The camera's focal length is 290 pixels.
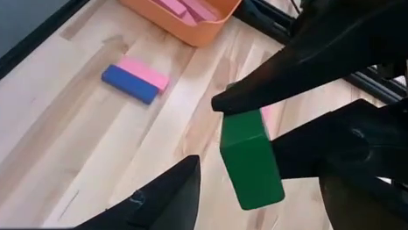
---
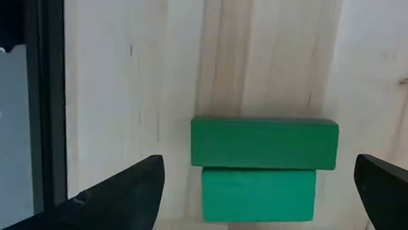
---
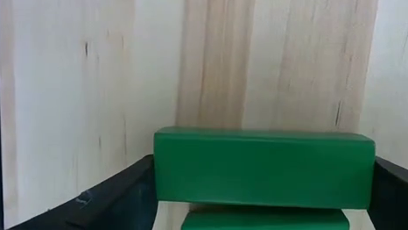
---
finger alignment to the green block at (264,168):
0.003 metres to the left and 0.014 metres up
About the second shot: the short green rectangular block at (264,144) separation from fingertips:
0.037 metres
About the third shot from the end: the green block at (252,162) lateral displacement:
0.007 metres to the left
